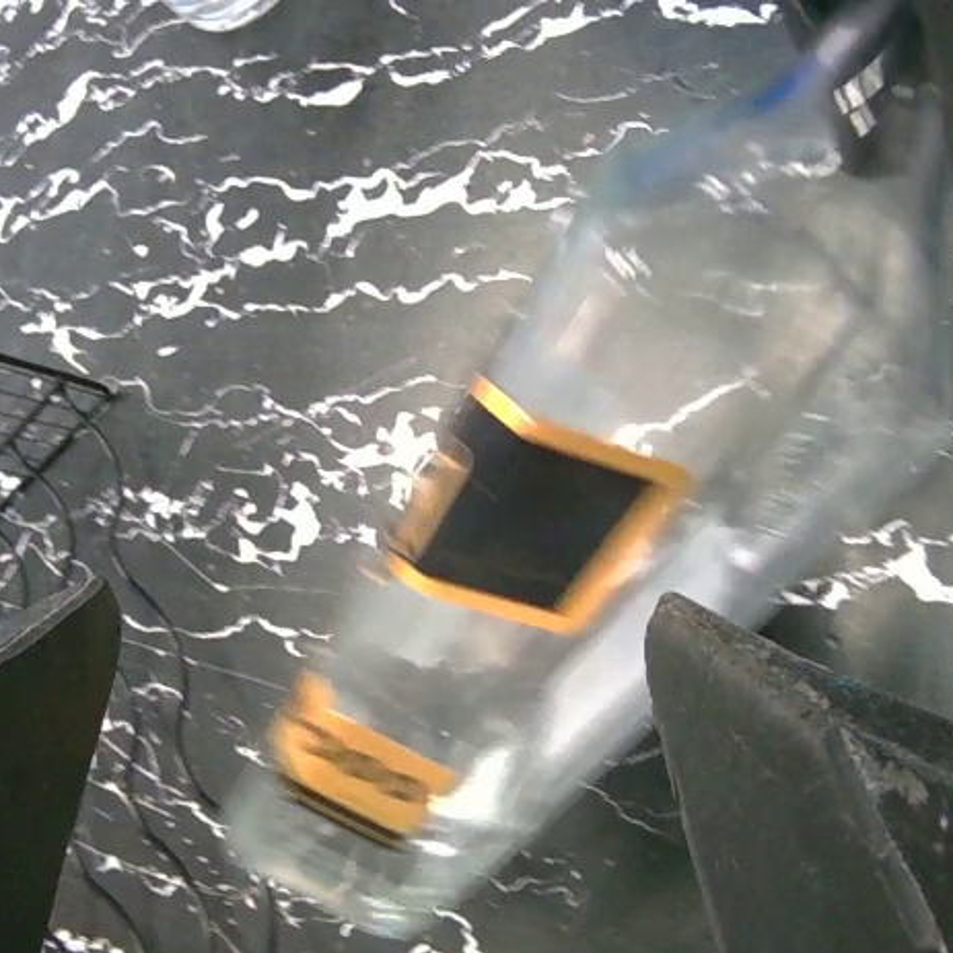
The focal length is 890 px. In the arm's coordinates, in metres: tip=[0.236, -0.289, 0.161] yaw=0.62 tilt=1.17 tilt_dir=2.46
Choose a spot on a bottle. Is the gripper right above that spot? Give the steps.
Bottle: at (698, 416)
Where the gripper would land: (378, 608)
Gap right in the picture ~ 0.052 m
Gap up in the picture ~ 0.028 m
Picture right, in the arm's axes = (cos(yaw), sin(yaw)) = (cos(0.62), sin(0.62)) = (0.814, 0.581)
Picture up, in the arm's axes = (-sin(yaw), cos(yaw)) = (-0.581, 0.814)
Move = gap right * picture right + gap up * picture up = 0.052 * (0.814, 0.581) + 0.028 * (-0.581, 0.814) = (0.026, 0.053) m
Target = tip + move = (0.236, -0.289) + (0.026, 0.053) = (0.262, -0.236) m
Distance to move = sqrt(0.026**2 + 0.053**2) = 0.059 m
Lined up (within 0.02 m)? 0.059 >= 0.02, so no
